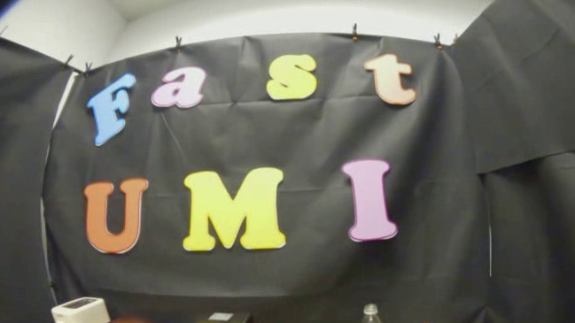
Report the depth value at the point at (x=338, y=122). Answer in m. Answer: Around 1.034 m.
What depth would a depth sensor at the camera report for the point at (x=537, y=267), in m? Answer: Around 0.538 m.
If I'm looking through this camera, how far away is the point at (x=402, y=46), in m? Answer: Around 1.179 m.
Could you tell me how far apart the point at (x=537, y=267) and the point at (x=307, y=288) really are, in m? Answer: Around 0.744 m.
